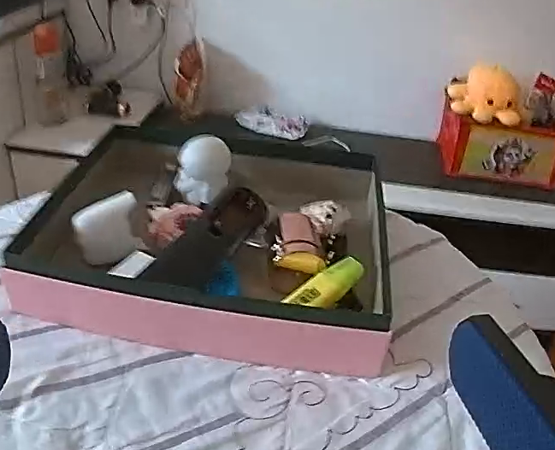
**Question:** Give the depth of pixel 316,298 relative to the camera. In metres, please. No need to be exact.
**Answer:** Around 0.38 metres.

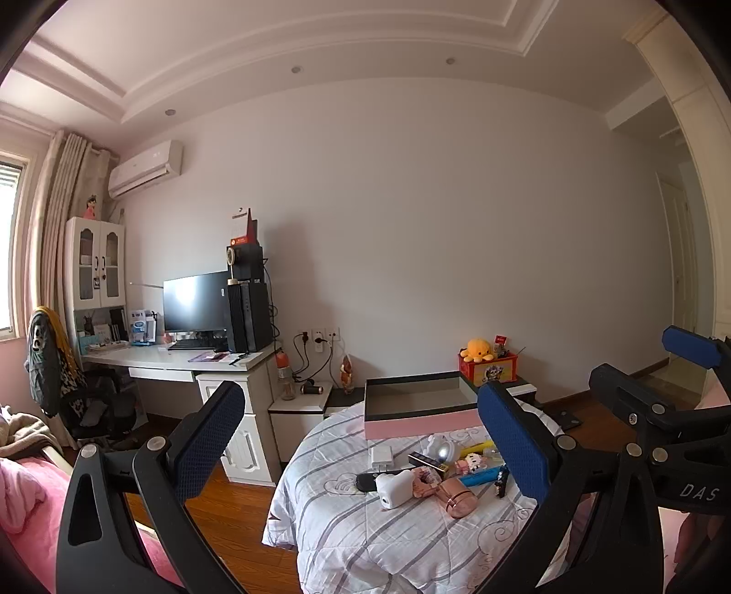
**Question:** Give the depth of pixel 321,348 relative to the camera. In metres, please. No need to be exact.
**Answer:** Around 1.69 metres.

